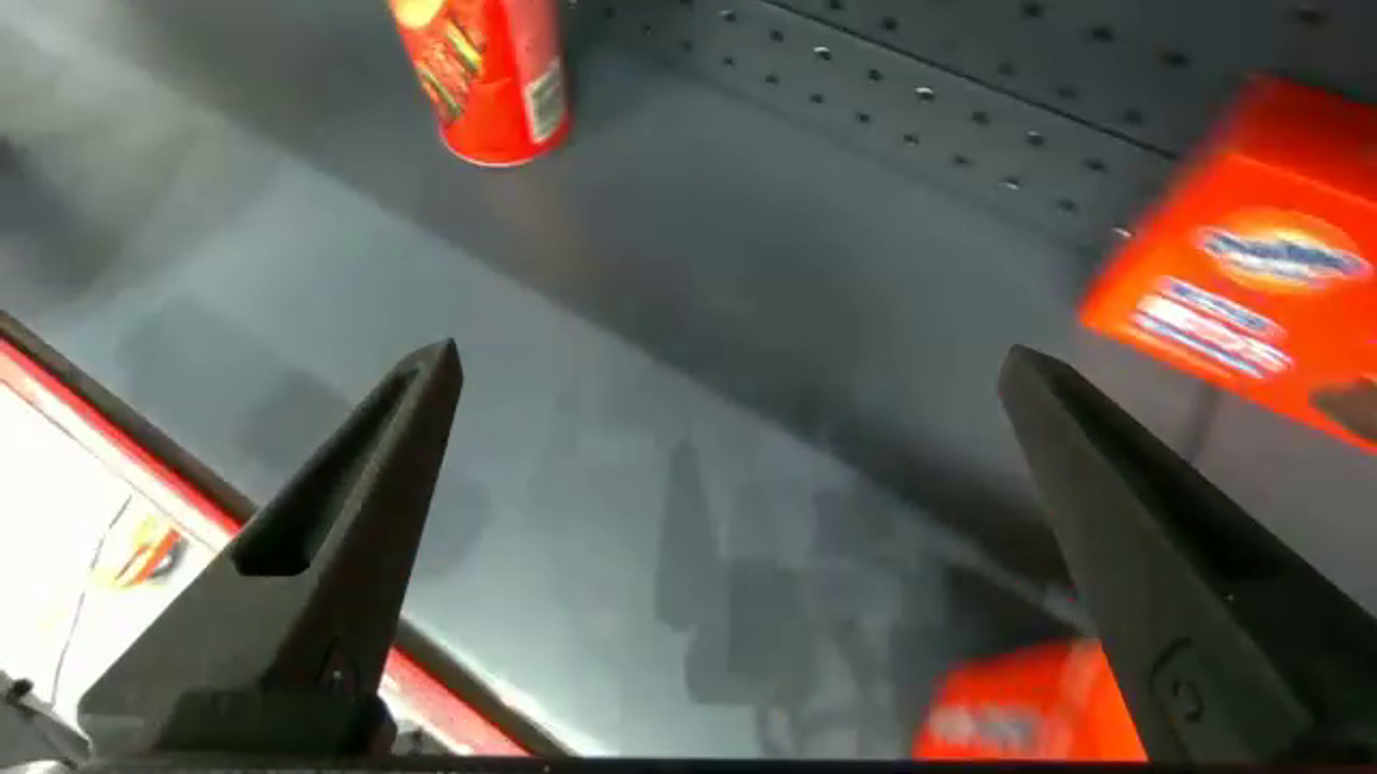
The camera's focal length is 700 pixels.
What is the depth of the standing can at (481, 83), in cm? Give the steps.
True size ≈ 6.7 cm
Opposite edges: (420, 83), (569, 83)
Size in the image = 569 - 420 = 149 px
Distance = focal length × true size / size in the image = 700 × 6.7 / 149 = 31.5 cm
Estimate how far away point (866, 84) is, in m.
0.329
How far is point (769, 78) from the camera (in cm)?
35.6
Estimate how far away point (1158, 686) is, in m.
0.082
